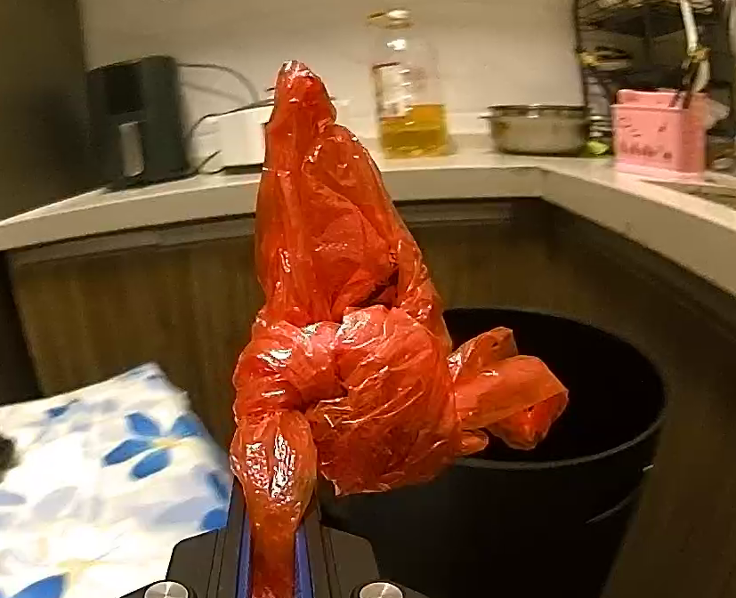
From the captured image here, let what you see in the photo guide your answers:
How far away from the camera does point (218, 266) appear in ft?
2.839

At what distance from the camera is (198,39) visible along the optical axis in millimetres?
1241

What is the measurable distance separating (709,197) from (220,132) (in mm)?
924

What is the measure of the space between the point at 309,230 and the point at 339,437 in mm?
56

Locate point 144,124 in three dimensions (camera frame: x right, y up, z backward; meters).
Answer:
(-0.472, 0.396, -1.075)

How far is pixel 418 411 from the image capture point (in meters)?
0.123

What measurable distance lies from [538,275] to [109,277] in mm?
733

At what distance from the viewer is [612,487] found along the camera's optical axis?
0.249 meters

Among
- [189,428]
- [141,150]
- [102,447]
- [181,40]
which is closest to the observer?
[102,447]

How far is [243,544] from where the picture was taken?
89 mm

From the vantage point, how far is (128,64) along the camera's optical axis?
1057 millimetres

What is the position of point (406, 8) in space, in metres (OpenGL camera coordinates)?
(0.125, 0.740, -1.243)

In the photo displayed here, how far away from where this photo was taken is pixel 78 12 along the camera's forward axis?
3.827 ft

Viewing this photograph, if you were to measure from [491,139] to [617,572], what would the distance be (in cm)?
105.9

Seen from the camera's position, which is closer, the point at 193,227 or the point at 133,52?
the point at 193,227

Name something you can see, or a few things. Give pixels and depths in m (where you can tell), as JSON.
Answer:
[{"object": "black bin", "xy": [554, 452]}, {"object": "knotted orange-red plastic bag", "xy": [350, 345], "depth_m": 0.127}]

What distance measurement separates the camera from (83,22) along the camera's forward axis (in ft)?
3.929
